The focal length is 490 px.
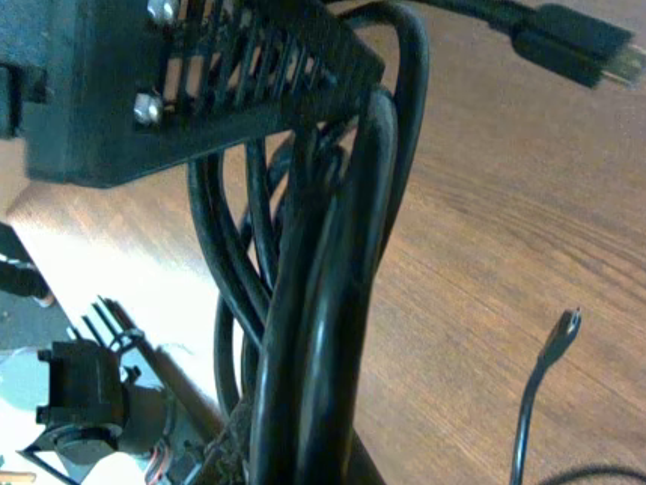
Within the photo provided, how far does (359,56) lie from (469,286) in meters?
0.339

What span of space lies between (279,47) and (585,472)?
367 millimetres

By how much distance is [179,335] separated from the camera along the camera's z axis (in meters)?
0.548

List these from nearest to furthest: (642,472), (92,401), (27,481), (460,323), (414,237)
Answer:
(642,472) → (92,401) → (460,323) → (414,237) → (27,481)

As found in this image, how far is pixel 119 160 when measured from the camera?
10.1 centimetres

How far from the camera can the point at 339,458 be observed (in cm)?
6.6

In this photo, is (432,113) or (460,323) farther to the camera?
(432,113)

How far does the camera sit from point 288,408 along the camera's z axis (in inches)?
2.77

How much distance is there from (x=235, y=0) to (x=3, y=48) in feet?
0.153

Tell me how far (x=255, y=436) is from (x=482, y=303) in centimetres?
38.6

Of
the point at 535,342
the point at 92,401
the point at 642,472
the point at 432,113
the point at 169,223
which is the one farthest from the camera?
the point at 169,223

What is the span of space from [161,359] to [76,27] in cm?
50.8

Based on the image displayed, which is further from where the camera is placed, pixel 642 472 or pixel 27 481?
pixel 27 481

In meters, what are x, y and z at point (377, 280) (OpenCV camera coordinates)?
(0.052, 0.037, 0.475)

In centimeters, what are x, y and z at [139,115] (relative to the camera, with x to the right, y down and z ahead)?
(-3.9, -2.7, 10.0)

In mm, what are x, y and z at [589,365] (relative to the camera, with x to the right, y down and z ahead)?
(199, 92, 374)

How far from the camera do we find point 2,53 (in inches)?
3.60

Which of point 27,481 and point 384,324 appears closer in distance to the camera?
point 384,324

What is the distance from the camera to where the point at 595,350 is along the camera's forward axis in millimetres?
377

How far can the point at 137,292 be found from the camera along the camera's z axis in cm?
60.3

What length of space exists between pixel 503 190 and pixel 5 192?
0.789 meters

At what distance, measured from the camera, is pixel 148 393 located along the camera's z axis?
46.2 cm

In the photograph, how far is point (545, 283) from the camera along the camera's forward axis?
0.411m
